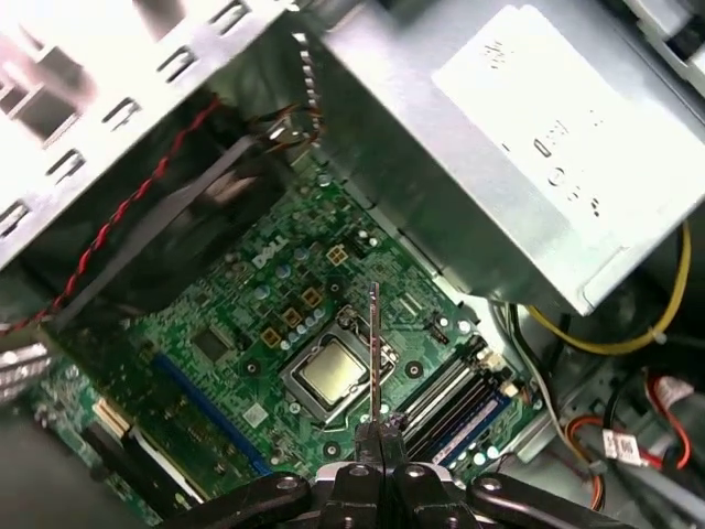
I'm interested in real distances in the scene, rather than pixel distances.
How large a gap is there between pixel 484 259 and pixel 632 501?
0.599ft

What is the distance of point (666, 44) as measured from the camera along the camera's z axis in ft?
0.464

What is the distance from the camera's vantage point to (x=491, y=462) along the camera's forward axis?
0.296 meters

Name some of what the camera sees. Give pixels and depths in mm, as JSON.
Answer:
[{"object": "motherboard", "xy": [221, 332], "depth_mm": 285}, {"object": "white label", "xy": [540, 99], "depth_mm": 147}, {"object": "grey power-supply box", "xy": [441, 211], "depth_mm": 187}]

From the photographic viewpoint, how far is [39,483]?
9.85 inches

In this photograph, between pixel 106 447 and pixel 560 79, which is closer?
pixel 560 79

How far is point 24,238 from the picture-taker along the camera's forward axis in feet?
0.415

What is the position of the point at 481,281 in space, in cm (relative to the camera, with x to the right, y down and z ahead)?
(6.8, 0.6, 22.5)

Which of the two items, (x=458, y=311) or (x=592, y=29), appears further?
(x=458, y=311)

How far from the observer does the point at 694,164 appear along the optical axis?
0.489 ft

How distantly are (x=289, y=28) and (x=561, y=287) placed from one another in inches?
5.18

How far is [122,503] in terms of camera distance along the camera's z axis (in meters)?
0.282

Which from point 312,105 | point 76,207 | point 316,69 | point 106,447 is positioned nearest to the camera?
point 76,207

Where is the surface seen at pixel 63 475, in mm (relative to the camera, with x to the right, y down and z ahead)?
(-177, 126, 266)

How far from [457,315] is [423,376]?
1.82 inches

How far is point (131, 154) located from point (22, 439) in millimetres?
230

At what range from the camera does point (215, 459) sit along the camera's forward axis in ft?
0.792

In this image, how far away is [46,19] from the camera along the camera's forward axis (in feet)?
0.940
